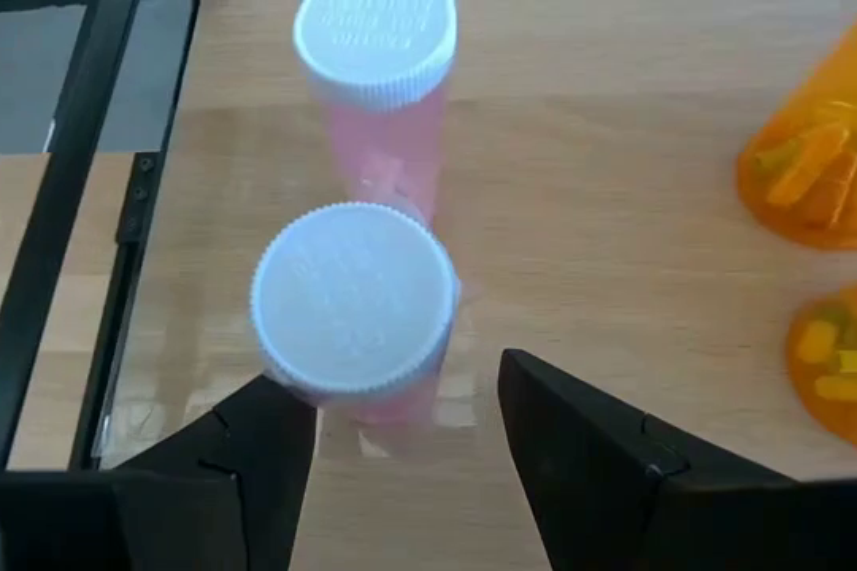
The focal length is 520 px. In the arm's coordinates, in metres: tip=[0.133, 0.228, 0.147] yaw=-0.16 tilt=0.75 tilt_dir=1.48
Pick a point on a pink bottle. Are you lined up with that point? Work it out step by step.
Pink bottle: at (376, 45)
Going straight down, the gripper lands at: (409, 380)
Gap right in the image ≈ -0.004 m
Gap up in the image ≈ 0.045 m
Image right, in the arm's axes = (cos(yaw), sin(yaw)) = (cos(-0.16), sin(-0.16)) = (0.987, -0.159)
Image up, in the arm's axes = (-sin(yaw), cos(yaw)) = (0.159, 0.987)
Move = gap right × image right + gap up × image up = -0.004 × (0.987, -0.159) + 0.045 × (0.159, 0.987) = (0.003, 0.045) m
Goal = tip + move = (0.133, 0.228) + (0.003, 0.045) = (0.136, 0.273) m
Distance to move = √(0.003² + 0.045²) = 0.045 m
Lined up (within 0.02 m)? 0.045 ≥ 0.02, so no
